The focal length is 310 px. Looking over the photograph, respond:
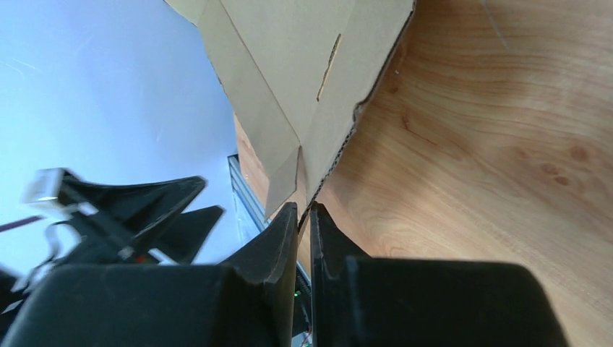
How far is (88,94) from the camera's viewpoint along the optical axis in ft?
1.412

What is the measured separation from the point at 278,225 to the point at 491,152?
0.093m

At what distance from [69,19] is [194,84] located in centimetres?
16.9

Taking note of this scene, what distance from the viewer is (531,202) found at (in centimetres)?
11.9

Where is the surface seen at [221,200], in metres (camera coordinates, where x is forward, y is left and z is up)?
(0.648, 0.171, -0.060)

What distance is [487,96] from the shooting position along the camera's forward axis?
12.3 cm

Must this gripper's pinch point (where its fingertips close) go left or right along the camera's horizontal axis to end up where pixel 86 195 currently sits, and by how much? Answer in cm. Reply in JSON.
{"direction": "left", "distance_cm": 18.6}

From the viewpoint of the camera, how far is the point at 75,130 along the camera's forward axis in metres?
0.447

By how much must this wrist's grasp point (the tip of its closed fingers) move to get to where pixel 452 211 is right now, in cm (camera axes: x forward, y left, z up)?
(0.6, -8.1, -0.2)

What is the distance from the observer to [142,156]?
0.516m

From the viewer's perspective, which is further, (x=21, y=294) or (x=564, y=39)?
(x=21, y=294)

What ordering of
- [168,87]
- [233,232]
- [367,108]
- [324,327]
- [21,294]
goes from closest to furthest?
[324,327]
[367,108]
[21,294]
[168,87]
[233,232]

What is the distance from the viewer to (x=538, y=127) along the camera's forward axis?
0.359 ft

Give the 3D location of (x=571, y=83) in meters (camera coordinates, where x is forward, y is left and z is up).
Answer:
(0.098, -0.085, 0.028)

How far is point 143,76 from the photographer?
1.481 ft

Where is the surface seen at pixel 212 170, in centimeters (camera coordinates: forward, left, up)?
(60.0, 17.7, 0.2)

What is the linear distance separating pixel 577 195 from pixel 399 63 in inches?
3.70

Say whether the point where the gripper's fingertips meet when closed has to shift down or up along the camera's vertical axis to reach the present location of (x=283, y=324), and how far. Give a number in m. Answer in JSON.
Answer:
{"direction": "down", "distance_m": 0.020}

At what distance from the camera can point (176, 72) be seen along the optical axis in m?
0.470

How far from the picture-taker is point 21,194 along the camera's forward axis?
455 millimetres

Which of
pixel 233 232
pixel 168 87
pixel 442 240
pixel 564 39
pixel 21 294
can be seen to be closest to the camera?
pixel 564 39

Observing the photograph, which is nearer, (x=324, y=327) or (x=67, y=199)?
(x=324, y=327)

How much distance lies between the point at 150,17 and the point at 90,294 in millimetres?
481

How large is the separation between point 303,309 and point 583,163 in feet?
1.100

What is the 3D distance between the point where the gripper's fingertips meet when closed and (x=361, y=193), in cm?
9.0

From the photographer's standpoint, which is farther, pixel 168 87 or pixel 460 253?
pixel 168 87

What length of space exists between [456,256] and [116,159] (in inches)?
20.18
